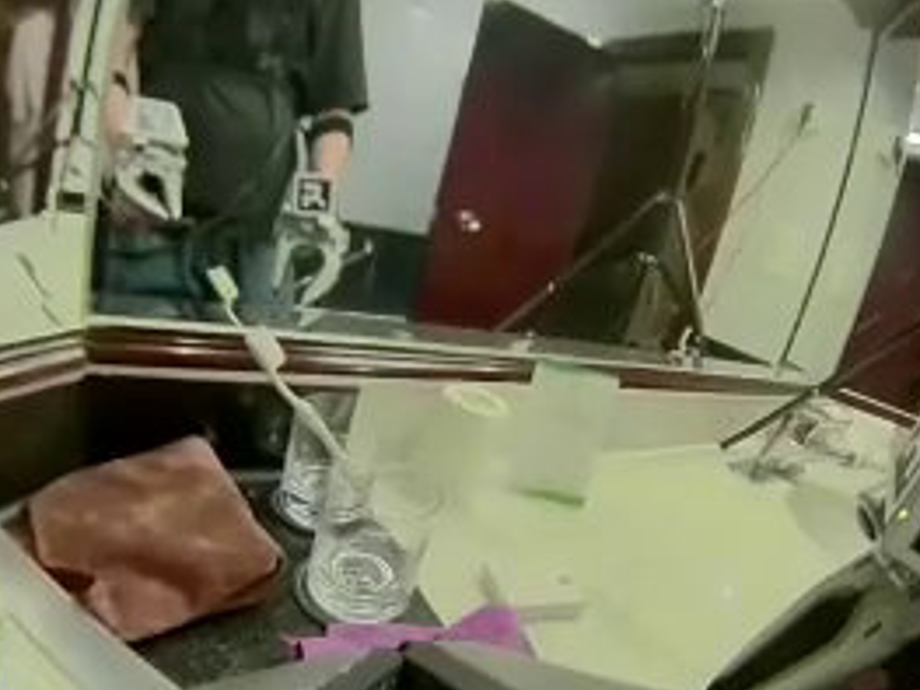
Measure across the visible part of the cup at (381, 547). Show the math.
Actual span ≈ 7.4 cm
Edges: (315, 531), (420, 557)
Apparent span = √((420 - 315)² + (557 - 531)²) = 108 px
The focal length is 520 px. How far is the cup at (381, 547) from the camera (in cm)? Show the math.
Depth = focal length × actual span / apparent span = 520 × 7.4 / 108 = 35.6 cm
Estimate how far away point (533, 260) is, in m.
2.181
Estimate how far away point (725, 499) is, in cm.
65.2
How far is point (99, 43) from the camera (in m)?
0.290
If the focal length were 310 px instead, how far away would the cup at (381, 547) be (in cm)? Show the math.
Depth = focal length × actual span / apparent span = 310 × 7.4 / 108 = 21.2 cm
